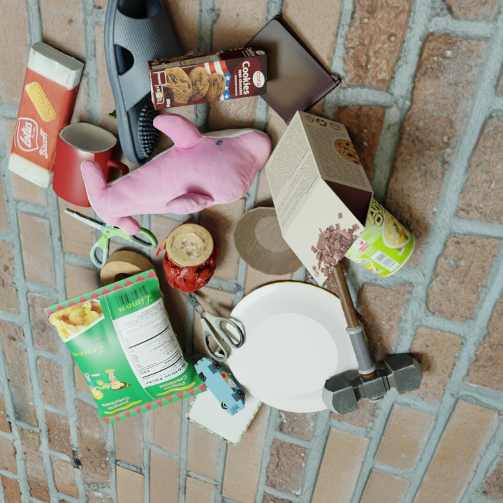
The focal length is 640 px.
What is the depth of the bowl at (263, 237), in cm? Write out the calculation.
Edges: (247, 211), (279, 275)
Actual span ≈ 10.6 cm
Span in the image = √((279 - 247)² + (275 - 211)²) = 72 px
Distance from the camera = focal length · actual span / span in the image = 640 · 10.6 / 72 = 94.2 cm
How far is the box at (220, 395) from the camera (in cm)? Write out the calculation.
Edges: (195, 364), (261, 404)
Actual span ≈ 13.8 cm
Span in the image = √((261 - 195)² + (404 - 364)²) = 77 px
Distance from the camera = focal length · actual span / span in the image = 640 · 13.8 / 77 = 114.7 cm
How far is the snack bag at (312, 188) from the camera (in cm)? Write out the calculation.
Edges: (298, 112), (321, 284)
Actual span ≈ 21.0 cm
Span in the image = √((321 - 298)² + (284 - 112)²) = 174 px
Distance from the camera = focal length · actual span / span in the image = 640 · 21.0 / 174 = 77.2 cm
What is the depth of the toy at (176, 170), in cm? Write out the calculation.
Edges: (87, 198), (269, 137)
Actual span ≈ 26.0 cm
Span in the image = √((269 - 87)² + (198 - 137)²) = 192 px
Distance from the camera = focal length · actual span / span in the image = 640 · 26.0 / 192 = 86.7 cm
